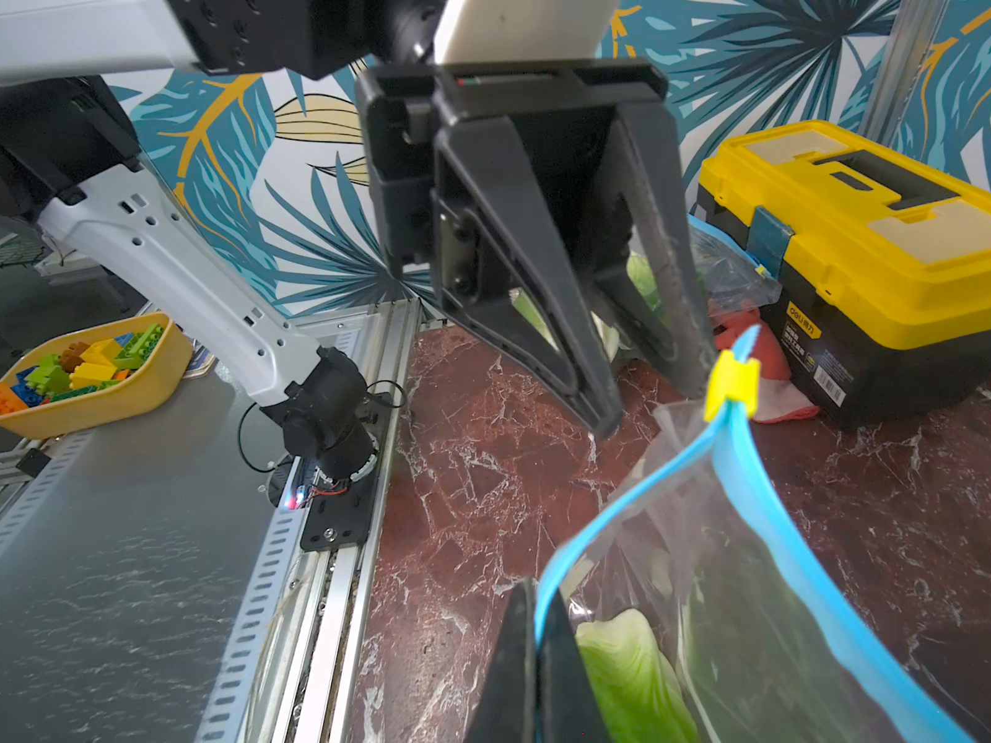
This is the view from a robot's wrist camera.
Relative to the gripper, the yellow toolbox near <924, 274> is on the right.
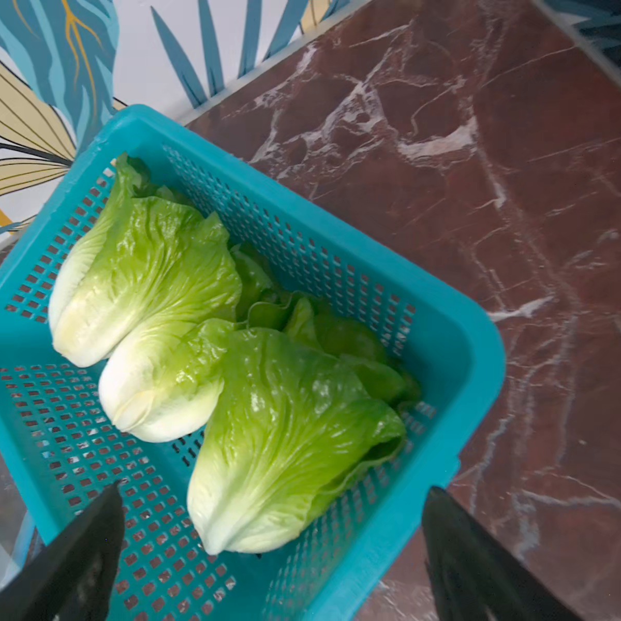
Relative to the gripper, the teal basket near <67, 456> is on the left.
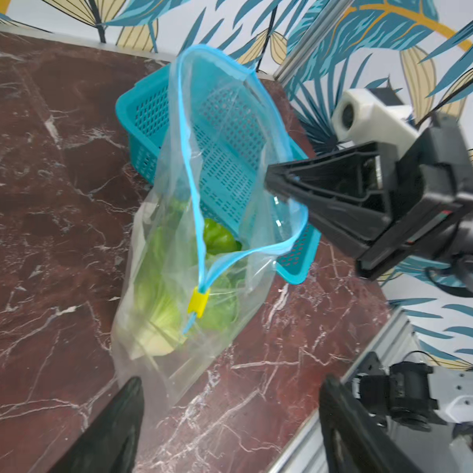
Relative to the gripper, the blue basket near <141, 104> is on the left.
